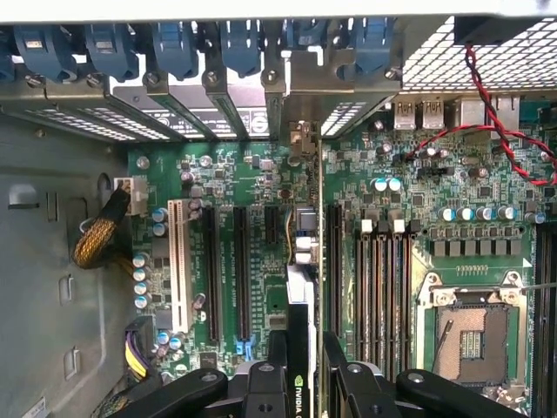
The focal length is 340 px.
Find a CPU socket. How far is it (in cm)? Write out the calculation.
Pixel: (470, 334)
Edge pixels: (416, 332), (526, 332)
Apparent size = 526 - 416 = 110 px
True size: about 7.7 cm
Distance from the camera = focal length * true size / apparent size = 340 * 7.7 / 110 = 23.8 cm
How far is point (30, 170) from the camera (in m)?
0.148
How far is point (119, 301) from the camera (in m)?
0.223
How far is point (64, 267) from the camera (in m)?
0.171
